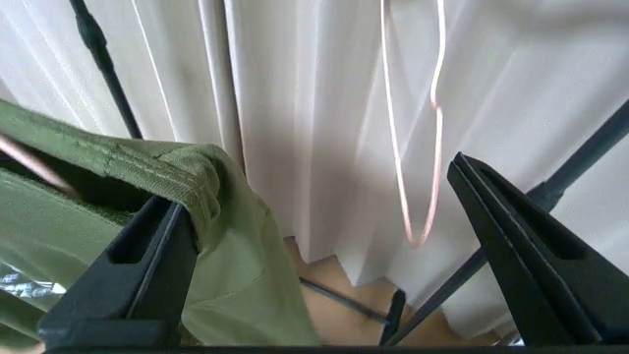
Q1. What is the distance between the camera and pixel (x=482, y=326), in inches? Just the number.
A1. 34.3

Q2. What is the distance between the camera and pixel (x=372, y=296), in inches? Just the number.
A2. 41.3

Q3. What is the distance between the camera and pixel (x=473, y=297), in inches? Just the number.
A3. 32.6

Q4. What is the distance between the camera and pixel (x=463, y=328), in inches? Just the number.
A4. 36.1

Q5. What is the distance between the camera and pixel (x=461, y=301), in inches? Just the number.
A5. 34.1

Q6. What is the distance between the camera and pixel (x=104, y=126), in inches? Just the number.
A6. 39.0

